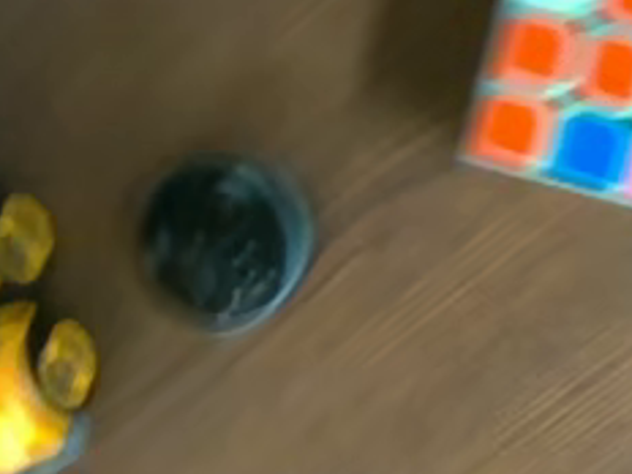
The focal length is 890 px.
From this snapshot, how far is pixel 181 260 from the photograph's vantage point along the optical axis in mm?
270

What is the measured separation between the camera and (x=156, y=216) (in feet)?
0.897

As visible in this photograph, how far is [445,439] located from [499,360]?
0.031 metres

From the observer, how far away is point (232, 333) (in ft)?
0.959

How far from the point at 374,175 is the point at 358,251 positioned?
24 mm

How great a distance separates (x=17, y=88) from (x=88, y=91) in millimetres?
26

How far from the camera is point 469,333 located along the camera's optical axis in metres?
0.268

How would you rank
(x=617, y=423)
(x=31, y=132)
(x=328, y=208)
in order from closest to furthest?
(x=617, y=423)
(x=328, y=208)
(x=31, y=132)

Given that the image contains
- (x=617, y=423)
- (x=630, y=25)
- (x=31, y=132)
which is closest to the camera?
(x=630, y=25)

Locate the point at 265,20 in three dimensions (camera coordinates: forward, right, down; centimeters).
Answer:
(28.0, -1.4, -6.7)

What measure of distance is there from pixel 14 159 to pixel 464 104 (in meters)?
0.152

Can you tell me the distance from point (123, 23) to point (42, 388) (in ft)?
0.383

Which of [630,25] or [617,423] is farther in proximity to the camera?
[617,423]

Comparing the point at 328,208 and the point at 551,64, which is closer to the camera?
the point at 551,64

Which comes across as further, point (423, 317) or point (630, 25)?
point (423, 317)

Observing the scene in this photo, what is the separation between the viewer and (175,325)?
0.979ft

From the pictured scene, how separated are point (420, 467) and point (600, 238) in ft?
0.300

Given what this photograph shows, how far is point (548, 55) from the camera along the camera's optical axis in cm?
20.2

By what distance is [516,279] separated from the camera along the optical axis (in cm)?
26.2

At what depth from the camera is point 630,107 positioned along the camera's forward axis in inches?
7.74

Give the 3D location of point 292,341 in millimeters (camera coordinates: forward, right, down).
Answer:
(286, -6, 34)

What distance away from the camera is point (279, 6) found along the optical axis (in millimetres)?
278

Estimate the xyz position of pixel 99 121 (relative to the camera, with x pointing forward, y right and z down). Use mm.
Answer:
(300, -69, -38)
